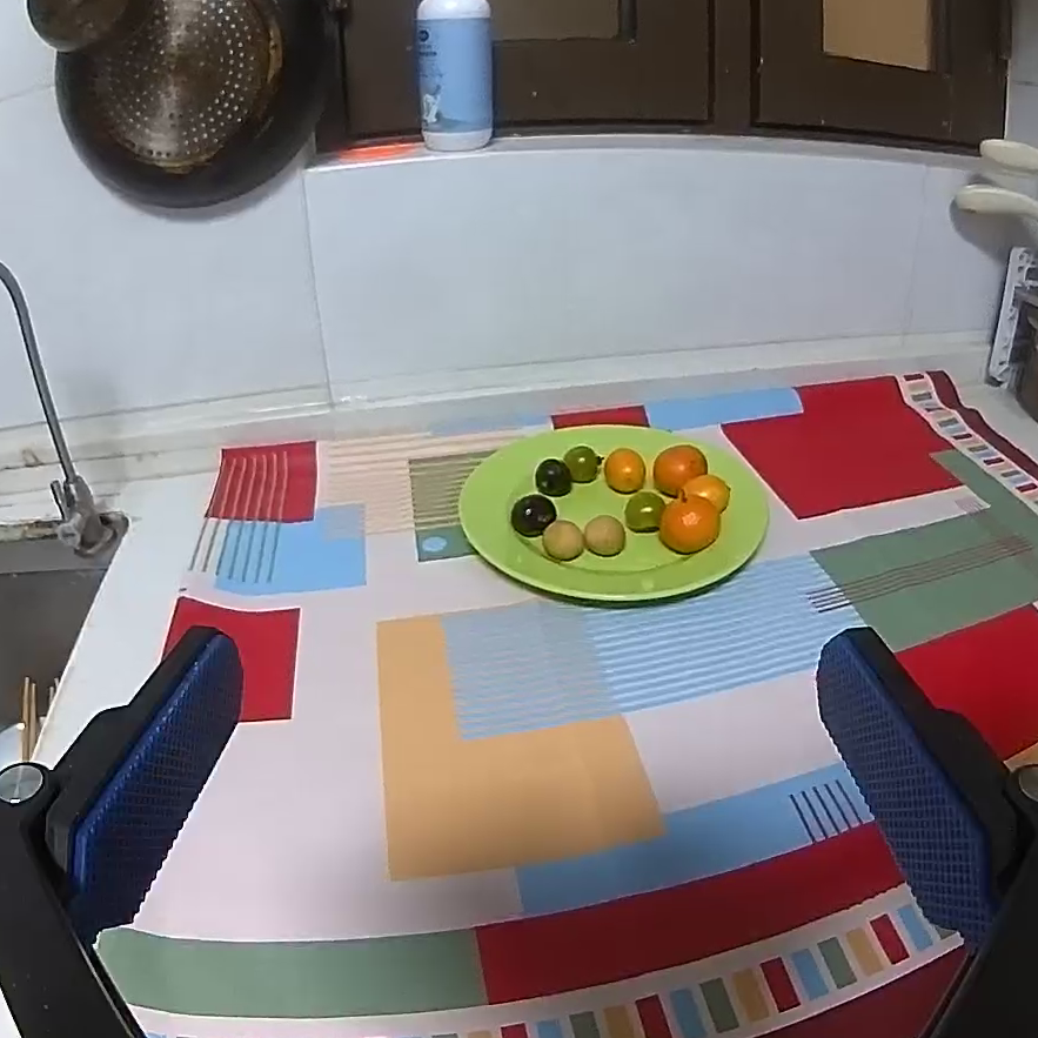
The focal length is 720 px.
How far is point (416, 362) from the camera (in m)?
0.61
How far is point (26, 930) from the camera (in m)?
0.04
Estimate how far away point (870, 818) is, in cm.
28.0
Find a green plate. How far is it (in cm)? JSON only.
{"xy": [645, 574], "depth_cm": 44.7}
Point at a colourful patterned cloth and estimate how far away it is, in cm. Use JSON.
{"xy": [515, 876], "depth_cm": 27.3}
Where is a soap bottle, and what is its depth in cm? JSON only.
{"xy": [450, 21], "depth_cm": 48.8}
